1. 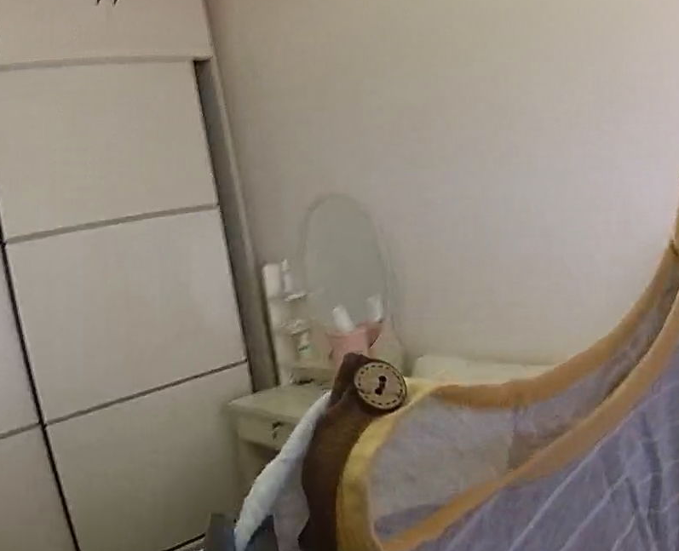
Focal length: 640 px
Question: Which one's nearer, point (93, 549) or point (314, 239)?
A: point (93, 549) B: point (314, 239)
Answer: A

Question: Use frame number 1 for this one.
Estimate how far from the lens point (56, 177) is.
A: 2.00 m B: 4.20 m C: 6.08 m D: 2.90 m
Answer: A

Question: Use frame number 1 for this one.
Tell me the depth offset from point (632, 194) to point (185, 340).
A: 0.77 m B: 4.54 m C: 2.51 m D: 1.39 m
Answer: A

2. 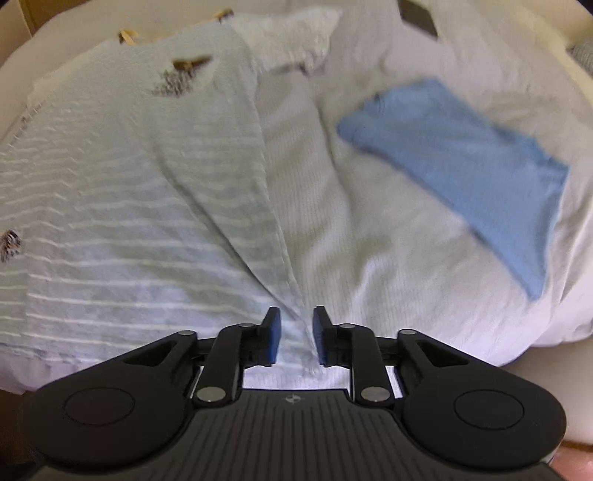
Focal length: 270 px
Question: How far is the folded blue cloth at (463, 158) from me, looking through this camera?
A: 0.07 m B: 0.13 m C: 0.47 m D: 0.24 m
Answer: D

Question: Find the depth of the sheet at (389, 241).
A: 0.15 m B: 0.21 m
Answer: B

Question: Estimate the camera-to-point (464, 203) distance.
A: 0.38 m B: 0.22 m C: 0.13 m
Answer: B

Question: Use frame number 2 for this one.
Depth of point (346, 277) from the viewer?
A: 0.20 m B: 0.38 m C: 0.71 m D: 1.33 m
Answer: A

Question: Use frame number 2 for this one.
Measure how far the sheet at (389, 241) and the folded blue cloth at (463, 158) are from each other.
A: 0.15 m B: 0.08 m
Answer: A

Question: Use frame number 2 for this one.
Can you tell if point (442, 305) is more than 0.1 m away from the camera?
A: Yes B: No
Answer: A

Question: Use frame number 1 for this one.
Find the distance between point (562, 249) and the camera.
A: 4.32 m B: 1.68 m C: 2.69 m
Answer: B

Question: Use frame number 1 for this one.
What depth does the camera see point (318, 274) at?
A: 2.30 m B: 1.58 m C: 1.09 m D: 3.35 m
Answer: A

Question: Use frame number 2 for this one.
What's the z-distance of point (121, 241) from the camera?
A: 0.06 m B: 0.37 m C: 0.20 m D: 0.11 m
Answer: C

